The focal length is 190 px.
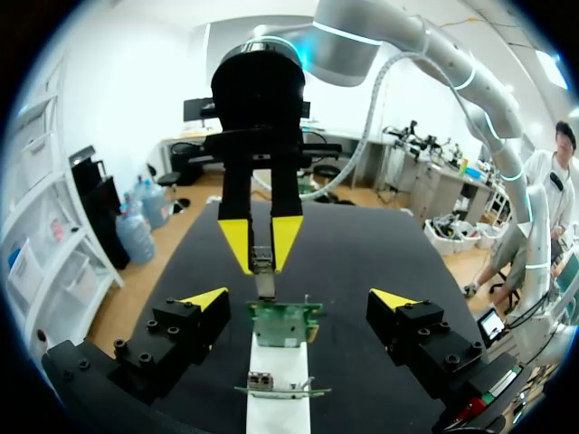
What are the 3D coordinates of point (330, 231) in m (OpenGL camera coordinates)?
(0.085, -0.024, -0.488)

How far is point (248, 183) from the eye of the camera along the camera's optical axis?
15.3cm

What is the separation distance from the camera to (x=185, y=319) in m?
0.061

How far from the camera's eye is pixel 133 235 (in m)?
1.035

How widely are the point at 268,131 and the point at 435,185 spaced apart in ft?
6.021

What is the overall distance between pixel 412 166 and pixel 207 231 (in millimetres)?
2403

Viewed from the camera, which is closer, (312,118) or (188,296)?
(188,296)

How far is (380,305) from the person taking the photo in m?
0.088

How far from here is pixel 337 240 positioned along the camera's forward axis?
0.458 meters

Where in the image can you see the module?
(263, 272)

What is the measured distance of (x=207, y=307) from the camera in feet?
0.261

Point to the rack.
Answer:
(276, 411)

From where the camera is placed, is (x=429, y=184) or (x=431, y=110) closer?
(x=429, y=184)

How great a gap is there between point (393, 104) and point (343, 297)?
2847 mm

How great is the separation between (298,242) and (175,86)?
9.806 feet

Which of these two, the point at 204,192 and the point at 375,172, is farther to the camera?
the point at 375,172

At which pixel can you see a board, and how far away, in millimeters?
(285, 322), 170 millimeters

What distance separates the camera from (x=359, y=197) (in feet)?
7.661

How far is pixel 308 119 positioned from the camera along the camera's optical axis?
2275 mm

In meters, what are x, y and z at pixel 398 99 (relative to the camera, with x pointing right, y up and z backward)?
(1.447, 1.748, -2.054)
